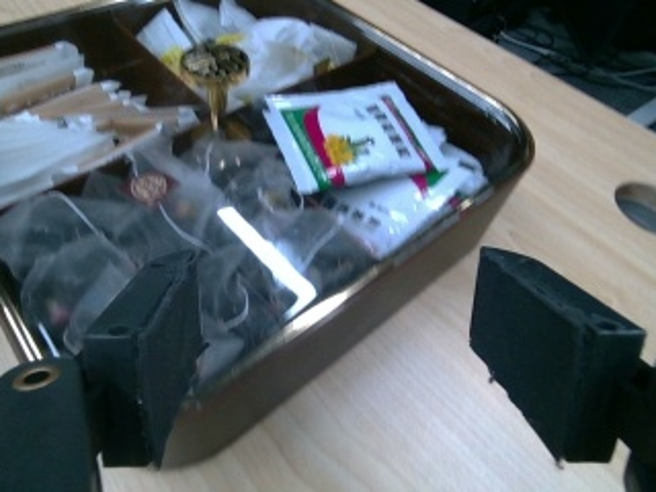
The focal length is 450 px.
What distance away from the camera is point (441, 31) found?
0.428m

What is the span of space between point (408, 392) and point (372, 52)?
0.696 feet

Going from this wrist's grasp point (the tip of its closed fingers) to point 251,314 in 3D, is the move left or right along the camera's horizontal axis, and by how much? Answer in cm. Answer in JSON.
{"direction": "left", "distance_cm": 3.1}

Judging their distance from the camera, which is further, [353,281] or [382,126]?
[382,126]

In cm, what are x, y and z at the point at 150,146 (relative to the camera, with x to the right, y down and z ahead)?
(-8.5, -4.8, 20.8)

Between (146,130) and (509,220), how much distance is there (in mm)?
221

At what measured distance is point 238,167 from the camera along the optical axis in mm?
204

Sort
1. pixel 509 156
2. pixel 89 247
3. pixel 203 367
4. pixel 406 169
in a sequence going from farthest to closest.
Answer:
pixel 509 156, pixel 406 169, pixel 89 247, pixel 203 367

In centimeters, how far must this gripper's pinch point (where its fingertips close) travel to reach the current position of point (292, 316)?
6.3

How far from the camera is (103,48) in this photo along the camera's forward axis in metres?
0.281

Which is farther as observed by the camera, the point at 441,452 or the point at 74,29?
the point at 74,29

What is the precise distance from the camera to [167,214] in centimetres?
18.0

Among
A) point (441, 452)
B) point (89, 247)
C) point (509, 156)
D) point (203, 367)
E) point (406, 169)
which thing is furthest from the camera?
point (509, 156)

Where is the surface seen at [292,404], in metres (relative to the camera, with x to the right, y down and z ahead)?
(-0.016, 0.071, 0.199)

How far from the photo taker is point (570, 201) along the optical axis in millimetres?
307

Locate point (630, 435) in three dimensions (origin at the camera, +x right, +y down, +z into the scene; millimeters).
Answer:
(45, 28, 69)

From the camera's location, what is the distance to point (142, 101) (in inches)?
9.91

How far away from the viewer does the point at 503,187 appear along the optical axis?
0.218m

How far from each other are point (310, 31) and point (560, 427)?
28.5 centimetres

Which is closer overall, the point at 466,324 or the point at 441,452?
the point at 441,452

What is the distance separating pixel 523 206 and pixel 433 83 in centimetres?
9.9

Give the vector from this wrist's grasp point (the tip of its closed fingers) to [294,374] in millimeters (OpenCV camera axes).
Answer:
(-15, 43, 67)

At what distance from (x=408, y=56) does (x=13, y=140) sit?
22.3 centimetres

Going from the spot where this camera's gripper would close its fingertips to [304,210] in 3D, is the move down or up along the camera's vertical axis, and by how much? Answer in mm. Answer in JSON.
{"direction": "up", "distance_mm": 24}

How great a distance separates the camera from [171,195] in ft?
0.609

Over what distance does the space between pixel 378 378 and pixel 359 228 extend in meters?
0.072

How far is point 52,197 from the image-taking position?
0.179 metres
